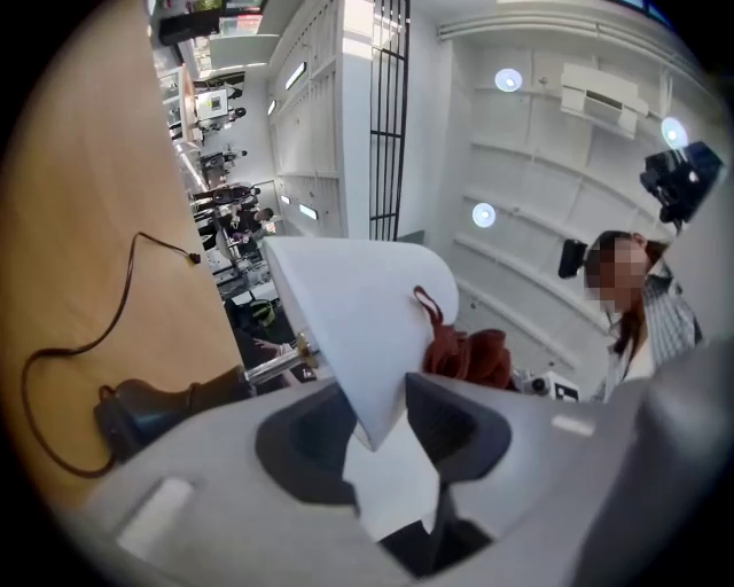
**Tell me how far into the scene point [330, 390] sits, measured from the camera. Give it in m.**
0.09 m

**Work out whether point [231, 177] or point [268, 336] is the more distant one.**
Point [231, 177]

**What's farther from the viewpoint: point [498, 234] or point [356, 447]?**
Point [498, 234]

